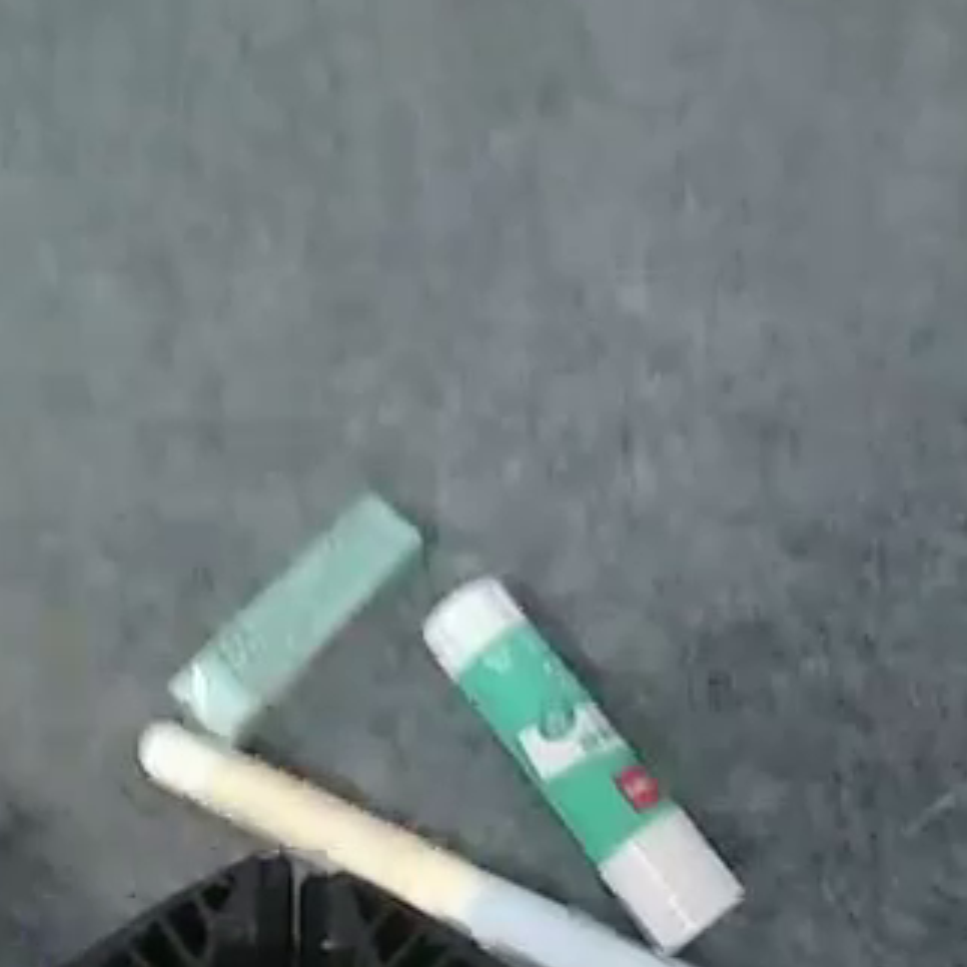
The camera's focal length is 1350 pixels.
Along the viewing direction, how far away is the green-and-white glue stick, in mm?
272 millimeters
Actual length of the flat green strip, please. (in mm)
68 millimeters
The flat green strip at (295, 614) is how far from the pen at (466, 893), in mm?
73 millimeters
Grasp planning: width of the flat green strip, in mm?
19 millimeters
